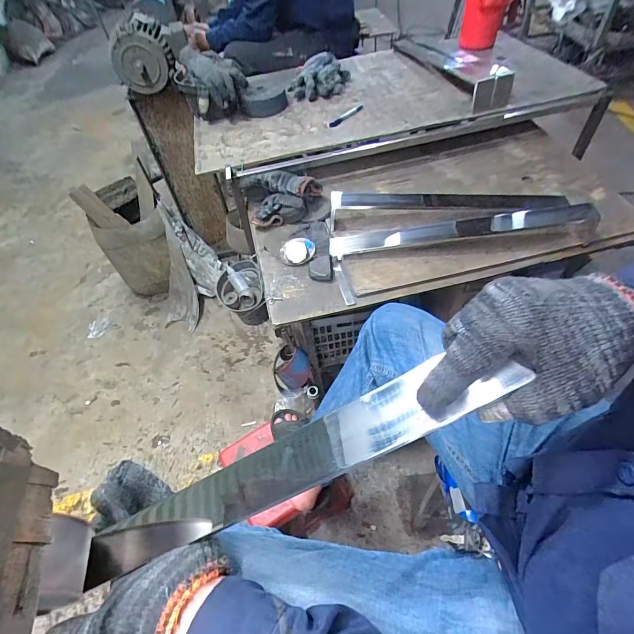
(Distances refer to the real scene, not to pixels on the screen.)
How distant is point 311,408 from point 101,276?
1272 millimetres

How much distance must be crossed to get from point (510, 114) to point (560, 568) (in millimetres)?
1089

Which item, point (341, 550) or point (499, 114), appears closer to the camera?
point (341, 550)

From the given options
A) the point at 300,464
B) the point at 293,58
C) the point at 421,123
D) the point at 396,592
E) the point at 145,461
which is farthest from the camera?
the point at 293,58

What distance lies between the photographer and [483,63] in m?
1.201

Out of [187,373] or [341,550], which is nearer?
[341,550]

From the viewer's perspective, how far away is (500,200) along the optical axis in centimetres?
88.0

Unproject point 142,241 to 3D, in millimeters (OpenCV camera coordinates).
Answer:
(-694, -302, 1478)

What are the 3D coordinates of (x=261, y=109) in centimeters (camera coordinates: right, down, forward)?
(-15.9, -59.4, 106.2)

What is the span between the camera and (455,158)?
3.390ft

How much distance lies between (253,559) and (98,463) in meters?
1.156

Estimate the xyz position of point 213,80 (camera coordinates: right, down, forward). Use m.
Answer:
(-0.281, -0.640, 1.004)

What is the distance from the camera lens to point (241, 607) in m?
0.304

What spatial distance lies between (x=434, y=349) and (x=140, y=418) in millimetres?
1175

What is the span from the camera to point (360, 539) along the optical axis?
104.3 centimetres

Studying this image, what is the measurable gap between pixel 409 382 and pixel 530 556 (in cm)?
18.3

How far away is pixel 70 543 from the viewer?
326 mm

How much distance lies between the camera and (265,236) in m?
0.916

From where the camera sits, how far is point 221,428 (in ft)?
4.255

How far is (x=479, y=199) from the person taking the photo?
87.5cm

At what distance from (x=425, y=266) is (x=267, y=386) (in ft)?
2.604

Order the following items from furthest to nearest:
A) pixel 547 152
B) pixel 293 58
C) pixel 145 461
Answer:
pixel 293 58, pixel 145 461, pixel 547 152

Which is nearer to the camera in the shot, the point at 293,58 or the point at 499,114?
the point at 499,114
